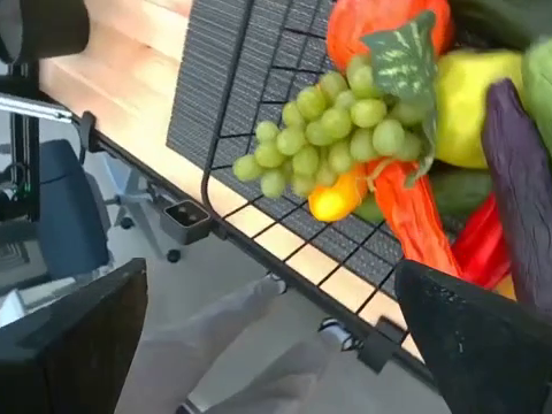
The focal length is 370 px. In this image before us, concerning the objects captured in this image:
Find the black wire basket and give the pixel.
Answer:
(221, 150)

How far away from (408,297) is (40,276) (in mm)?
1749

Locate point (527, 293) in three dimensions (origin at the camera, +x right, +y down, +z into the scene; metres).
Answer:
(0.126, 0.044, 0.199)

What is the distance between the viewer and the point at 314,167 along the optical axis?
0.813ft

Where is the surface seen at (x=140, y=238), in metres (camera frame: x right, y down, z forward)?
(-0.719, 0.168, 1.918)

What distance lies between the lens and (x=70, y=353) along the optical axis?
61 millimetres

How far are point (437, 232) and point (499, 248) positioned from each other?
0.04 metres

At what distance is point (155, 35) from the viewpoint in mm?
432

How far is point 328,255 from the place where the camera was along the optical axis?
377mm

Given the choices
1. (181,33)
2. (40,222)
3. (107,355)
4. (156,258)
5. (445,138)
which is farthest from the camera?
(156,258)

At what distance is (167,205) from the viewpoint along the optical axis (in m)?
0.45

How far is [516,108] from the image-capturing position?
0.643 ft

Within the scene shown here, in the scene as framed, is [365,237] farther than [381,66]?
Yes

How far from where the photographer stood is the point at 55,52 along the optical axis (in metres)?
0.48

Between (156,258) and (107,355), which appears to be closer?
(107,355)

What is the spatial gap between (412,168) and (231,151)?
0.724 feet

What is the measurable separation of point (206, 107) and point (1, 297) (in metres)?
1.46

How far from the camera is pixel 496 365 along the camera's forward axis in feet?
0.25
